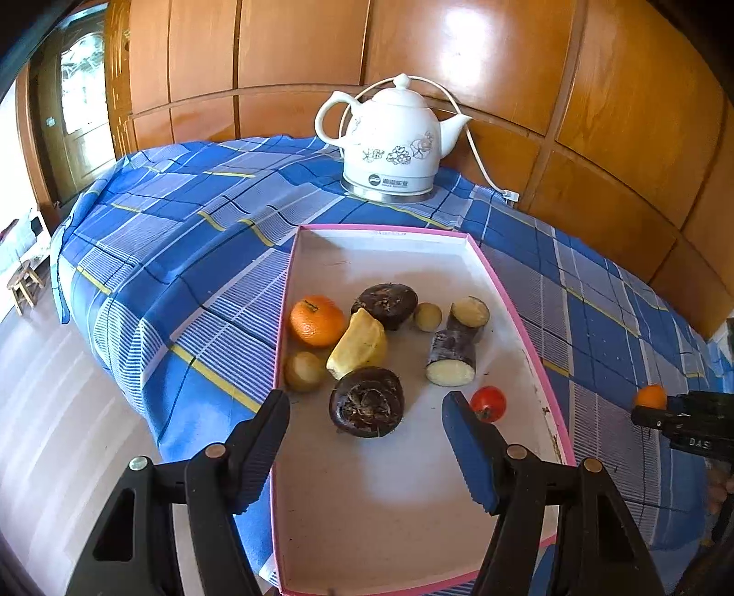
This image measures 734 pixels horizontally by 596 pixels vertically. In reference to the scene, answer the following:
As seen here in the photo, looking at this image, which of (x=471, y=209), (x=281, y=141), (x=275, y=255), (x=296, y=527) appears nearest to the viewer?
(x=296, y=527)

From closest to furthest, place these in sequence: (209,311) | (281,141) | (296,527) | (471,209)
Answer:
(296,527) → (209,311) → (471,209) → (281,141)

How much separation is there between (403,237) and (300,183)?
23.1cm

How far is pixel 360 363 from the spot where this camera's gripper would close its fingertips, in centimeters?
4.8

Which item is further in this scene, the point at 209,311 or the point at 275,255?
the point at 275,255

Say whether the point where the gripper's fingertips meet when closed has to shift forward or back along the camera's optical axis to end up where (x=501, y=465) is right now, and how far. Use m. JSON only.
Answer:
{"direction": "back", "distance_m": 0.063}

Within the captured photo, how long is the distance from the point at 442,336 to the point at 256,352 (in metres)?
0.137

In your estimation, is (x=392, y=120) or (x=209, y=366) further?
(x=392, y=120)

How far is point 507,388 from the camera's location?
0.202 metres

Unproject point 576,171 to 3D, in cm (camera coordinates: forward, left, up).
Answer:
(37.4, -41.1, 28.7)

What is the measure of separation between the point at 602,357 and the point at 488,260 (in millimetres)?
191

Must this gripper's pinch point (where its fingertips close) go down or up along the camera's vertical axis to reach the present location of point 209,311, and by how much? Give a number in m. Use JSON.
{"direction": "up", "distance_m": 0.042}

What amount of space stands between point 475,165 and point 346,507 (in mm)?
585

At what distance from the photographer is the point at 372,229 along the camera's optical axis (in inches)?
11.13

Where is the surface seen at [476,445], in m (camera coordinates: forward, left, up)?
(0.078, -0.035, -0.040)

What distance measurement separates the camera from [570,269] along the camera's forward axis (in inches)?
13.97

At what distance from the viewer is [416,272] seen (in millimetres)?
282

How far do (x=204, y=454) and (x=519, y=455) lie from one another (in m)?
0.095

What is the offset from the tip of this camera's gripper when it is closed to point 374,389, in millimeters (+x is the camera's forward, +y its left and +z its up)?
(29, -6, -5)

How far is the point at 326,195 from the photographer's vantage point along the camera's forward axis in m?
0.387

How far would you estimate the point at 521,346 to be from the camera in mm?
207

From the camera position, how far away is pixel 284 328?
0.623 ft

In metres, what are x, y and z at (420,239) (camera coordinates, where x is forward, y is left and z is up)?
(0.294, -0.061, 0.087)

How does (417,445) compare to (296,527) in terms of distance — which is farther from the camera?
(417,445)

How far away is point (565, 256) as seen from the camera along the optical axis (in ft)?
1.246

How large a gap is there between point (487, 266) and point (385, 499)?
227 millimetres

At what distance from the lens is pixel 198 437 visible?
163mm
